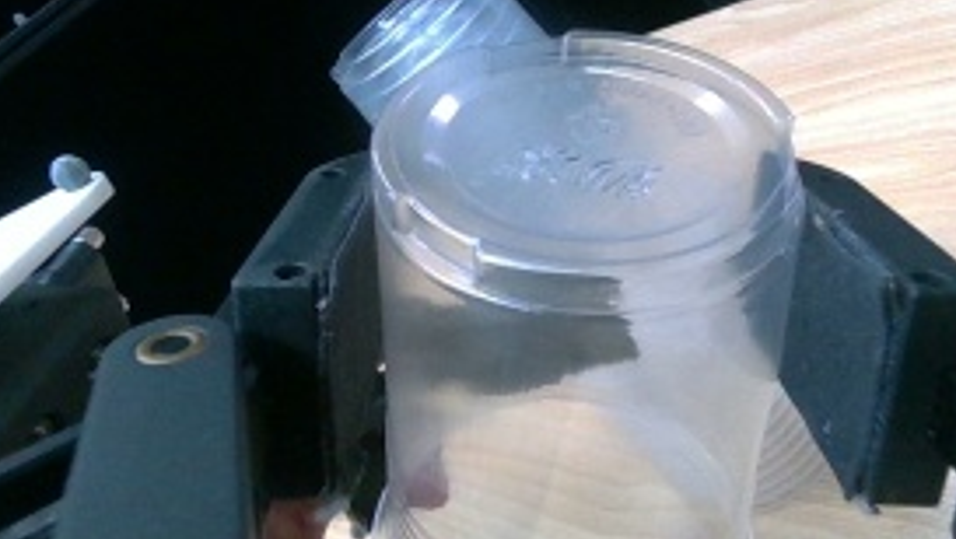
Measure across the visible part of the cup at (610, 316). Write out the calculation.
Real size ≈ 4.6 cm
Edge pixels: (383, 316), (786, 316)
Apparent size = 786 − 383 = 403 px
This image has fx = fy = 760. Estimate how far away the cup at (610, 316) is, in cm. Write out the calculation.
Depth = focal length × real size ÷ apparent size = 760 × 4.6 ÷ 403 = 8.7 cm
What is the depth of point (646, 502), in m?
0.085
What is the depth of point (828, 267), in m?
0.083
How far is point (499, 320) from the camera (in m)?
0.075
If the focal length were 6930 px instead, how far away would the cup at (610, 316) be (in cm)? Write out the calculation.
Depth = focal length × real size ÷ apparent size = 6930 × 4.6 ÷ 403 = 79.1 cm
